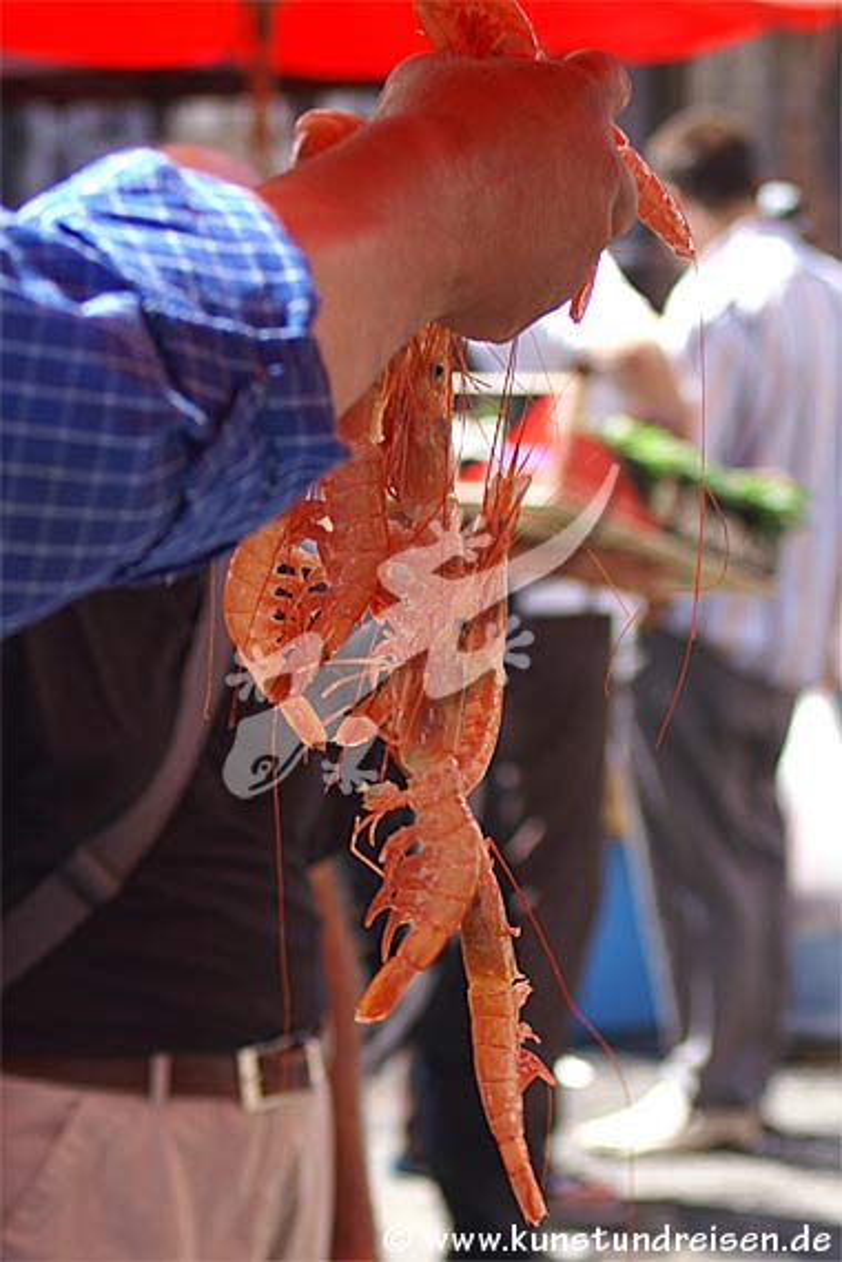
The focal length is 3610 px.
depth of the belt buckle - 197 centimeters.
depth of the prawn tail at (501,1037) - 124 centimeters.
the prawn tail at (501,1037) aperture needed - 2 centimeters.
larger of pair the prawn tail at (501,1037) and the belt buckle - The prawn tail.
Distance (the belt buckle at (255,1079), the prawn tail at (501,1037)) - 75 centimeters.
